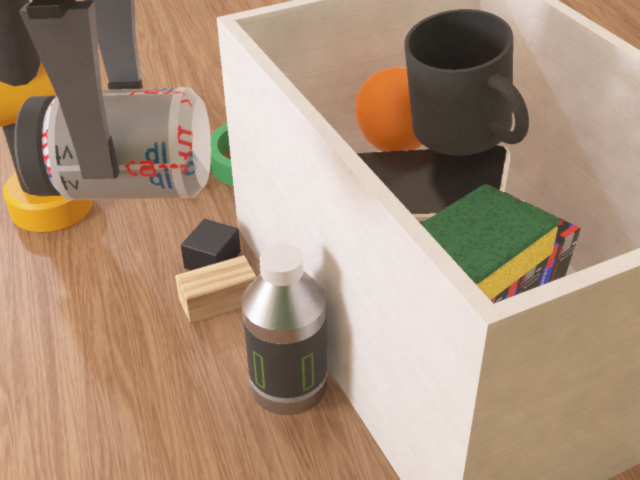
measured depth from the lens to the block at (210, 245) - 761 millimeters.
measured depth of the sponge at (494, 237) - 574 millimeters.
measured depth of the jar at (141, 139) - 442 millimeters.
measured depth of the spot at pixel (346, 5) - 717 millimeters.
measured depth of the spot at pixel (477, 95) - 617 millimeters.
